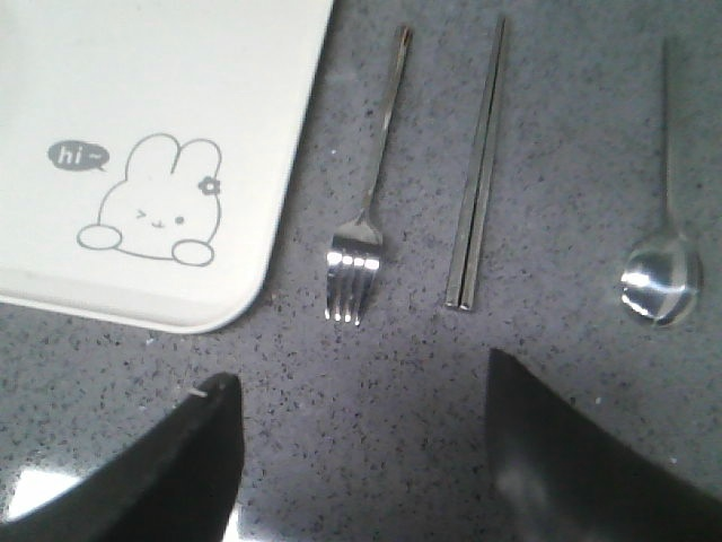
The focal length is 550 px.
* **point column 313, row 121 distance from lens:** 12.0 inches
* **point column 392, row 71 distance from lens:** 12.5 inches
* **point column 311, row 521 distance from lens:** 9.2 inches
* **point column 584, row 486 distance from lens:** 2.9 inches
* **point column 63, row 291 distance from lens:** 10.4 inches
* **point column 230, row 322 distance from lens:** 10.4 inches
